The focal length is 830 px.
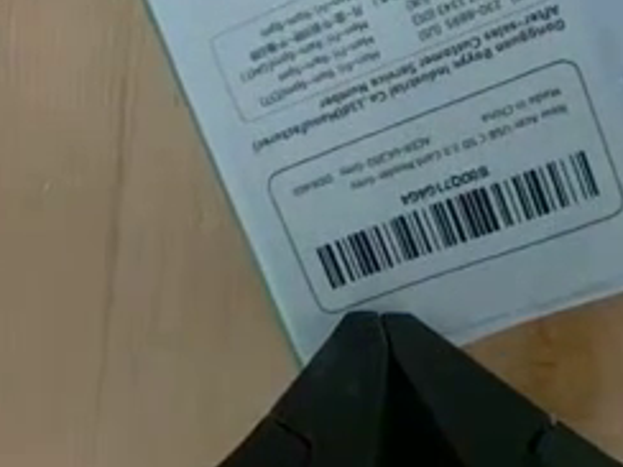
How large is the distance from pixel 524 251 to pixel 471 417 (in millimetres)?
30

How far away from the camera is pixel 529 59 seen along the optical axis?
9.6cm

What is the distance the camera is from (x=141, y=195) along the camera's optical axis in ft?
0.394

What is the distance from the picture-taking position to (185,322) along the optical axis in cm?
12.2

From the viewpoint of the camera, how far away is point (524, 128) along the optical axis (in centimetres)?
9.7

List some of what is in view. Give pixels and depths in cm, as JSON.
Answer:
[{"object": "white printed box", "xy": [575, 21], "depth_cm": 9.5}]

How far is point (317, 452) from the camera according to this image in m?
0.068

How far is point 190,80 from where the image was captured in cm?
10.1

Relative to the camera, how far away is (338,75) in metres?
0.099

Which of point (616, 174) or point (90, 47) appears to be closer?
point (616, 174)

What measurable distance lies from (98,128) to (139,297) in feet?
0.084

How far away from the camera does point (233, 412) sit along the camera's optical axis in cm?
12.3

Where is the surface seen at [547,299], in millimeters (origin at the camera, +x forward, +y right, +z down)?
(100, 28, 8)

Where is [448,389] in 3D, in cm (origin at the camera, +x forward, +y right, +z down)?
(8.1, 1.3, 1.5)

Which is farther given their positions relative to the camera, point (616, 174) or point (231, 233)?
point (231, 233)

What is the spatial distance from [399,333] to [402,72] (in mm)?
31

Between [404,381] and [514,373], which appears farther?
[514,373]
